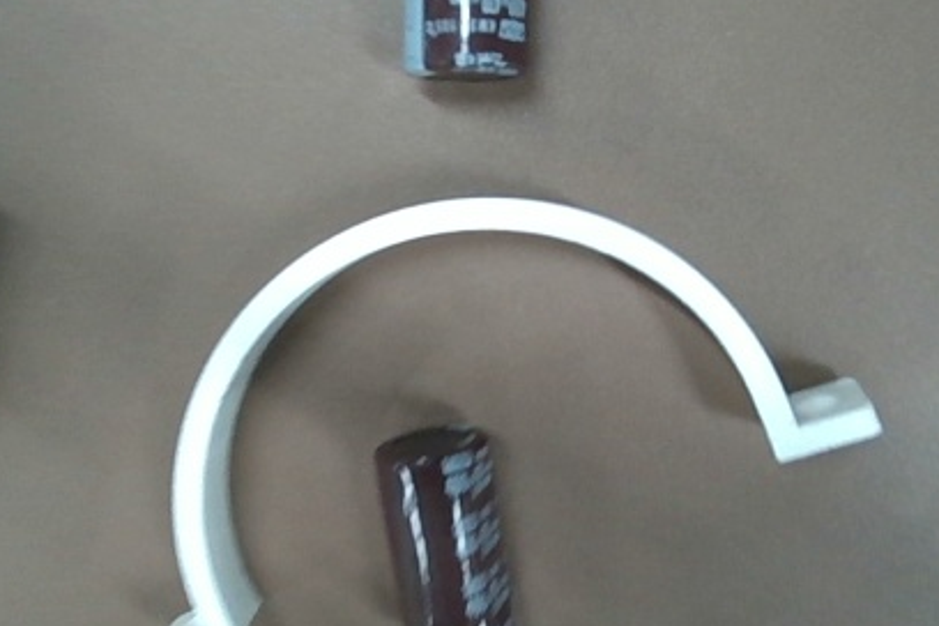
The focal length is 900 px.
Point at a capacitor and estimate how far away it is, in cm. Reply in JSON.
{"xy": [452, 548], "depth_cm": 22.6}
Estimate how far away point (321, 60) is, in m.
0.224
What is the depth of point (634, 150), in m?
0.224
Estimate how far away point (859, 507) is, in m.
0.242
